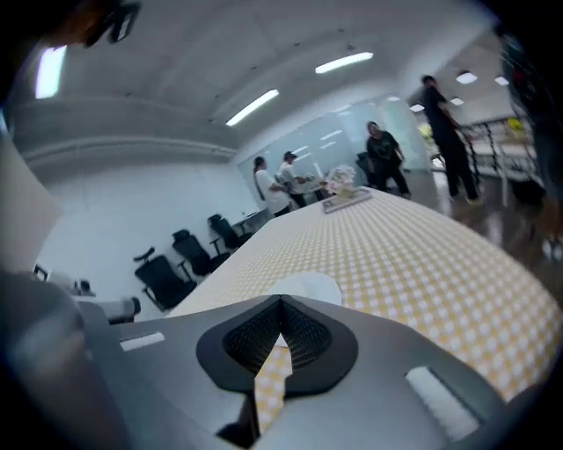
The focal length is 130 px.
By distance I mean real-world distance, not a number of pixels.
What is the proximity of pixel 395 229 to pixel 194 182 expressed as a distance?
11.380ft

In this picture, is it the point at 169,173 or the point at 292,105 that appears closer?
the point at 169,173

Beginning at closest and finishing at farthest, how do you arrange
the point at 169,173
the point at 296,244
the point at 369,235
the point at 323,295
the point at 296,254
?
1. the point at 323,295
2. the point at 369,235
3. the point at 296,254
4. the point at 296,244
5. the point at 169,173

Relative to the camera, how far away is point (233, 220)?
3310 millimetres

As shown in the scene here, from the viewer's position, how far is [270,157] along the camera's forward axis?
358.5cm

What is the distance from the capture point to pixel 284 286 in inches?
10.84

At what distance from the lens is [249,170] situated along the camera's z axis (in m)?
3.875

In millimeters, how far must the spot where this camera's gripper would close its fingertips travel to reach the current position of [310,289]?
159

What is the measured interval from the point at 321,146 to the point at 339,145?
0.456m

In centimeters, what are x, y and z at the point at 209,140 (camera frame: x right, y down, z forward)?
(-205.5, -248.8, 311.4)

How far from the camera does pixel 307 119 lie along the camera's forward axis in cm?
292.0

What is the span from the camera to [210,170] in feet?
10.273

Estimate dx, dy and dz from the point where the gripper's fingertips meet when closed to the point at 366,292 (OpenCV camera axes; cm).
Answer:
(14.0, 5.0, 7.1)

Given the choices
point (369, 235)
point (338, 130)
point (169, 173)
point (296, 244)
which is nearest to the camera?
point (369, 235)

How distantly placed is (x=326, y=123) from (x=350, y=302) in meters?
3.997

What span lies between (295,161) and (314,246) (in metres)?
3.593

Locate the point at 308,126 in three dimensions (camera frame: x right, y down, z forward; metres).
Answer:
(0.698, -2.681, 2.982)

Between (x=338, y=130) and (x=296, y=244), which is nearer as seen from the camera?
(x=296, y=244)

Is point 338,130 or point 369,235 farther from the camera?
point 338,130

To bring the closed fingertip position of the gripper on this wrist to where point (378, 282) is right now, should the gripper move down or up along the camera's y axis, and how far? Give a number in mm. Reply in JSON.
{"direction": "down", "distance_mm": 38}

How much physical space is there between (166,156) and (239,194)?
6.999ft

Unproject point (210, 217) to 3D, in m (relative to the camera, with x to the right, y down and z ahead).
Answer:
(-1.578, -0.216, 2.732)

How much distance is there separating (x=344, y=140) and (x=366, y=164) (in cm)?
92.0

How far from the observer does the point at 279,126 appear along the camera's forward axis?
10.402 ft

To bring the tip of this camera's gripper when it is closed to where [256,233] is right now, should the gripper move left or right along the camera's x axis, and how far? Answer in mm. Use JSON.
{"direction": "left", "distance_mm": 167}

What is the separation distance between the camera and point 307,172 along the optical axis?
3.456 m

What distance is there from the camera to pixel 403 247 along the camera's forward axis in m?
0.212
